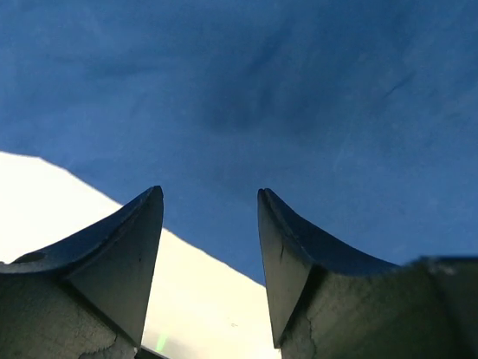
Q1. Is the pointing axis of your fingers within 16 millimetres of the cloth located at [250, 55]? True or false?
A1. False.

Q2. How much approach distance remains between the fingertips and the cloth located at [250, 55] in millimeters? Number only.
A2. 54

